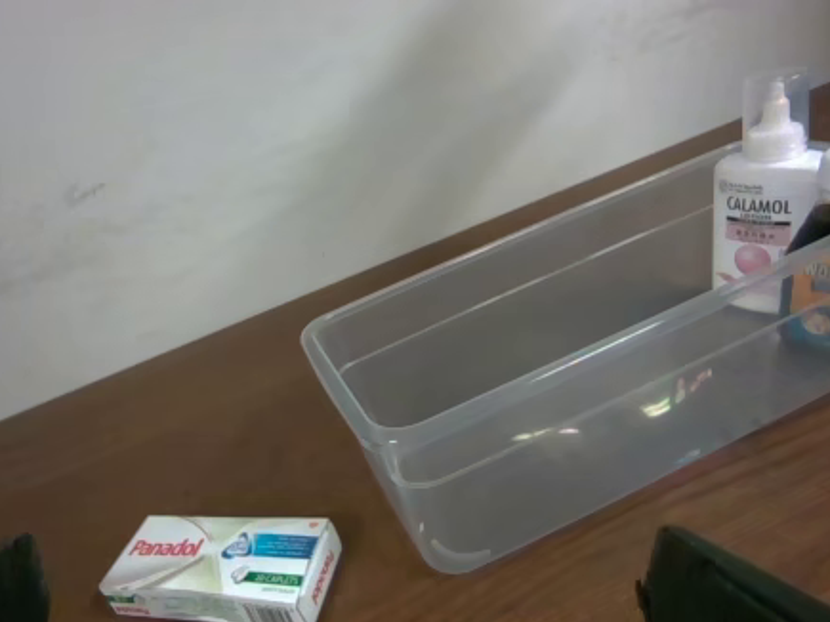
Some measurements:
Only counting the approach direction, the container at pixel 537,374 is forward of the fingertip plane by 0.155 m.
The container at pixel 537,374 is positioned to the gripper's right.
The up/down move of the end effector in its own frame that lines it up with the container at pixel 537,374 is 0.053 m down.
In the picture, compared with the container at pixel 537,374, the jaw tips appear lower.
